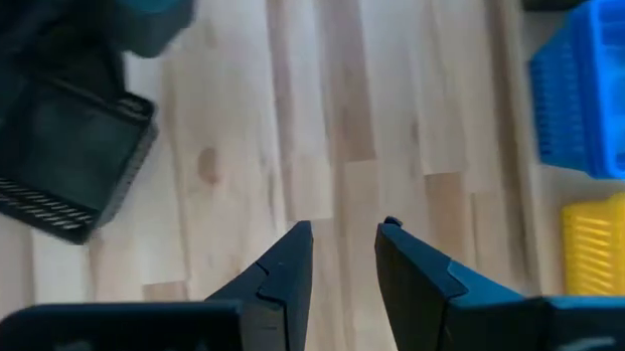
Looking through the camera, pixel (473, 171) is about 12.1 in away.
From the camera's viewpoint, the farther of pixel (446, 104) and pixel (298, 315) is pixel (446, 104).
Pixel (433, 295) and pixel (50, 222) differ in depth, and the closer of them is pixel (433, 295).
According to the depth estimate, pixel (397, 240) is 3.4 in from the camera.
